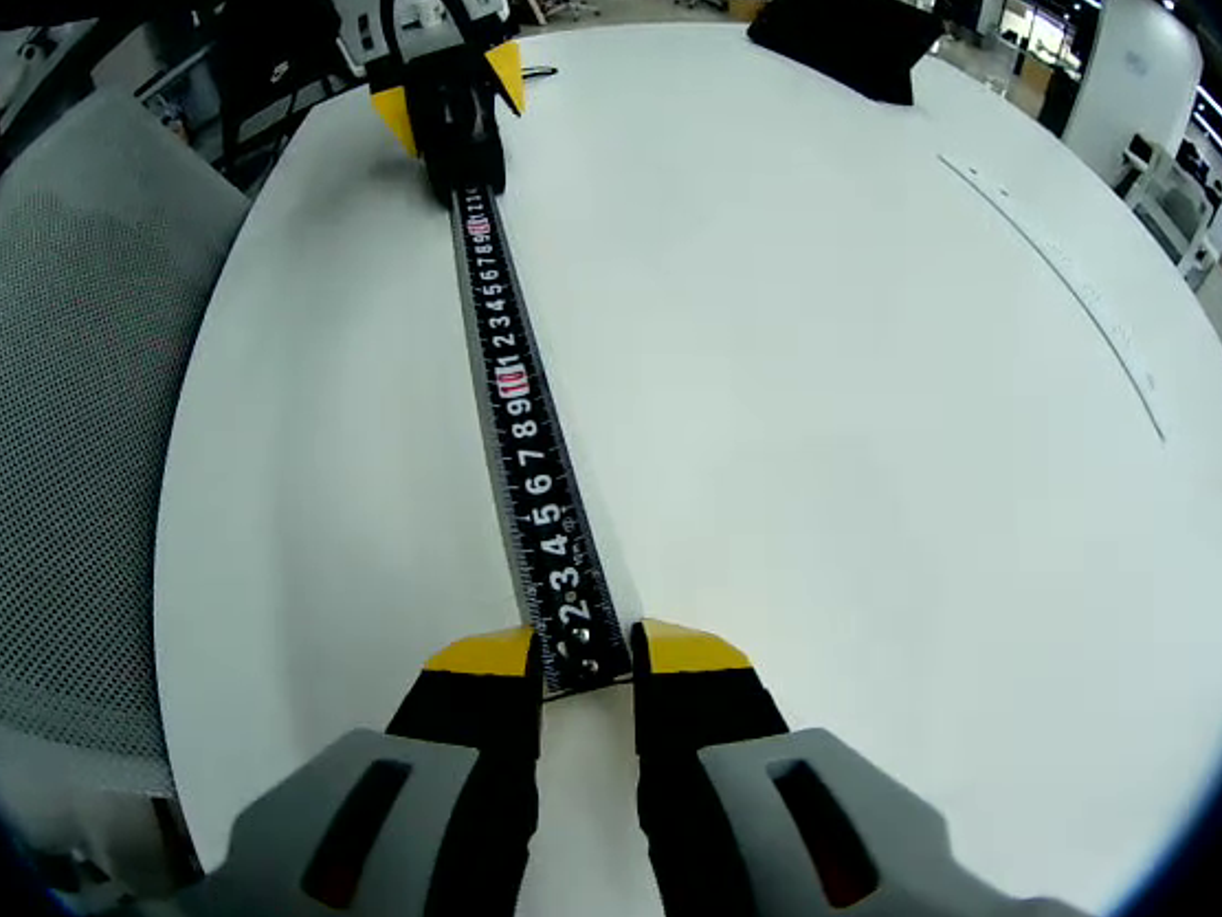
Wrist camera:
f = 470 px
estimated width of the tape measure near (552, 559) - 1.0 inches
